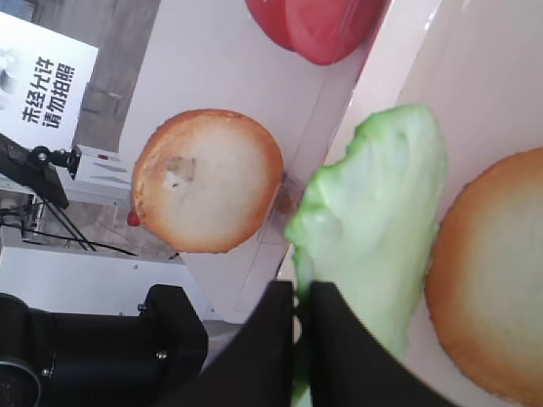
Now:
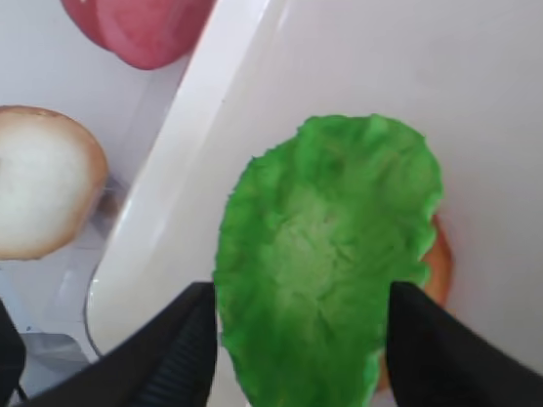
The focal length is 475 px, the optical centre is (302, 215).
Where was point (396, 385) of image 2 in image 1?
on the gripper
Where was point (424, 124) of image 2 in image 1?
out of view
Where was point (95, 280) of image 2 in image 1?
[279, 273]
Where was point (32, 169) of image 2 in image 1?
[221, 168]
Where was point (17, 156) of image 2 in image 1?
[209, 157]
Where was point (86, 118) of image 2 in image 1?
[259, 121]
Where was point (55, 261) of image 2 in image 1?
[235, 255]
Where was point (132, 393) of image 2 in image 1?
on the gripper
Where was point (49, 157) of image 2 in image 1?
[235, 157]
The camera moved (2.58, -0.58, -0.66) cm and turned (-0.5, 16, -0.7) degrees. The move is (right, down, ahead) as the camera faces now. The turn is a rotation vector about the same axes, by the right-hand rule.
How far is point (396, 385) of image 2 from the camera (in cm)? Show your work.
Match in image 1: it moves with the camera, so can't triangulate
Depth by eye ≈ 11.2 cm
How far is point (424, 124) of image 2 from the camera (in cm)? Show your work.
Match in image 1: out of view, so can't triangulate
Depth by eye ≈ 18.9 cm
